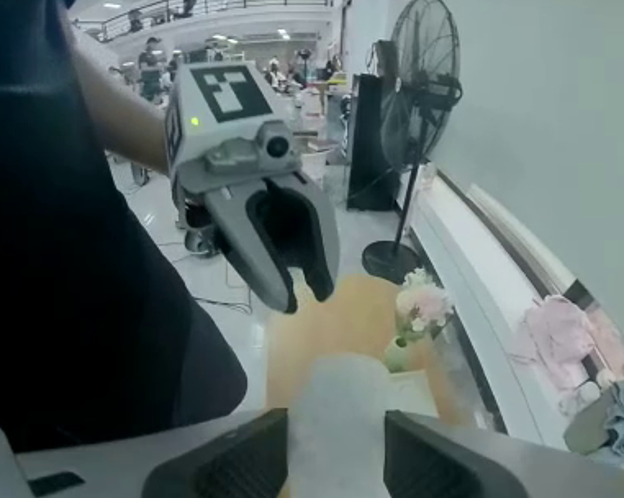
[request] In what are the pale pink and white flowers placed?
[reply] The flowers are in a small light green vase.
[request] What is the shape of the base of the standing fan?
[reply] The base of the standing fan is round.
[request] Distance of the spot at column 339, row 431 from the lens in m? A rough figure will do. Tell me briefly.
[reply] 0.08 meters.
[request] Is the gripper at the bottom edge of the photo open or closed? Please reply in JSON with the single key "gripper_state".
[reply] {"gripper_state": "open"}
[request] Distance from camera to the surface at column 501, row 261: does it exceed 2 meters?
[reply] No
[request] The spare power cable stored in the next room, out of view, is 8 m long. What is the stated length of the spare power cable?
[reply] 8 m
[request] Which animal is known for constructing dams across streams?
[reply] The beaver is known for constructing dams across streams.
